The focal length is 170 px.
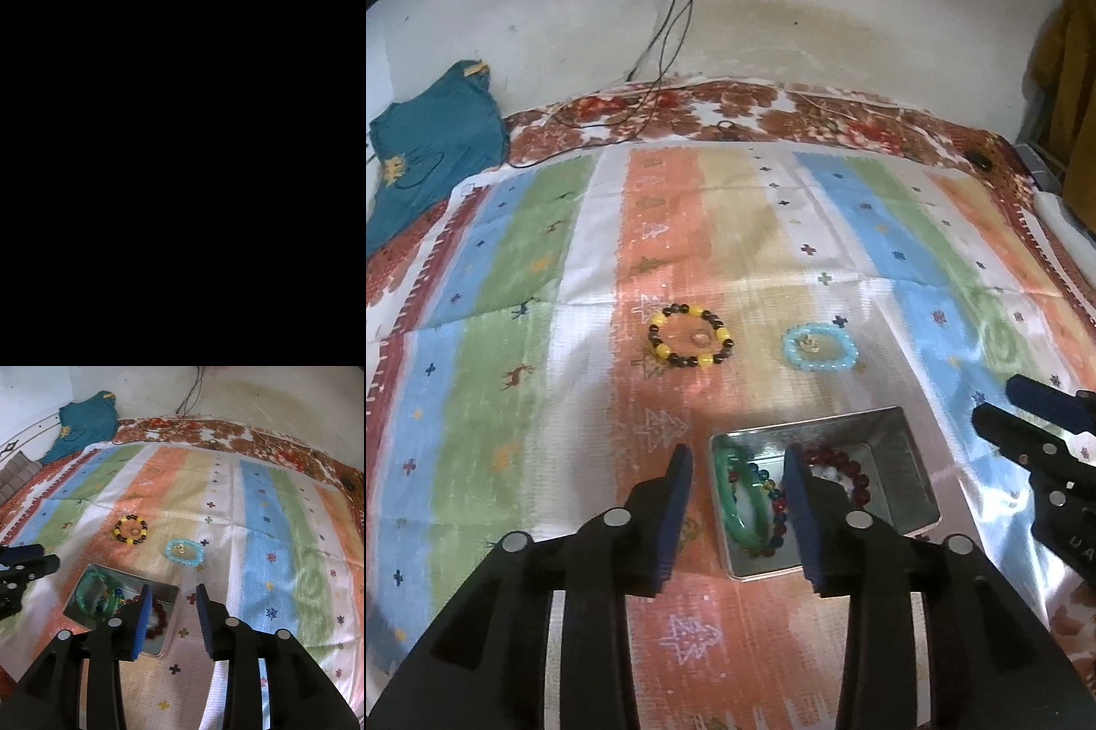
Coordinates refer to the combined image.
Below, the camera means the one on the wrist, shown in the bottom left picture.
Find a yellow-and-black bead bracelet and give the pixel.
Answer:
[130,530]

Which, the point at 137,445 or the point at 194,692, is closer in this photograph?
the point at 194,692

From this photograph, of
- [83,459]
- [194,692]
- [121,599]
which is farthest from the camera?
[83,459]

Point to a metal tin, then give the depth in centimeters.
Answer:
(168, 590), 21.7 centimeters

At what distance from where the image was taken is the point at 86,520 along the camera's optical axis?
360mm

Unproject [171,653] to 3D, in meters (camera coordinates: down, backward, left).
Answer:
(0.148, -0.208, 0.014)

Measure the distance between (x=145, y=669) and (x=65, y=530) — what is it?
1.128 ft

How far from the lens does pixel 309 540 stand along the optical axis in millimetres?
346

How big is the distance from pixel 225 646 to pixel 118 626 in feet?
0.169

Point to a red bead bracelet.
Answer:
(162, 620)

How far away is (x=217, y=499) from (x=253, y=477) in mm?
203

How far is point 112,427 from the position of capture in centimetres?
71.8

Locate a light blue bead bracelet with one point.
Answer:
(183, 552)

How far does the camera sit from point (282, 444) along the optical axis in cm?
63.7

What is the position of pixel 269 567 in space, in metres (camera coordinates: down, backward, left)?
(0.037, -0.300, -0.169)

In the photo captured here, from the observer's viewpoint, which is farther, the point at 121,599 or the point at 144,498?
the point at 144,498

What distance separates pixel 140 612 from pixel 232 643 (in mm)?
51

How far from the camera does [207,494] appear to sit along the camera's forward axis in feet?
1.375

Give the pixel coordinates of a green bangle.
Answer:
(87, 590)

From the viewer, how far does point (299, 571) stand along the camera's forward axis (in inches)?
11.55

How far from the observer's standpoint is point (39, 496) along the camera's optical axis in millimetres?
444

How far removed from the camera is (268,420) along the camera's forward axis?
64.4 cm
